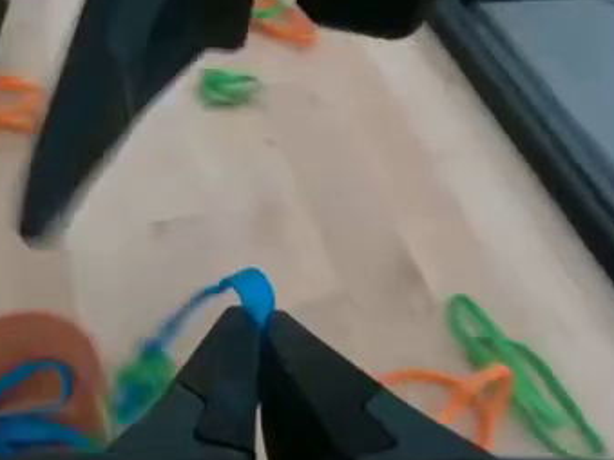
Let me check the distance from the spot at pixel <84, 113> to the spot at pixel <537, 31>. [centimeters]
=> 237.6 centimetres.
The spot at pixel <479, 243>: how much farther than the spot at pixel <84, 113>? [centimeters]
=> 26.0 centimetres.
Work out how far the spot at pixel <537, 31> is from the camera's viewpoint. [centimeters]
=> 222.4 centimetres.
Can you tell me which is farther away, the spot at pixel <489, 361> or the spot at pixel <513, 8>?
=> The spot at pixel <513, 8>.
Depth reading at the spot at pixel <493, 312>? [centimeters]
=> 33.7 centimetres.
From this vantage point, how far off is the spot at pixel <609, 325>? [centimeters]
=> 35.1 centimetres.
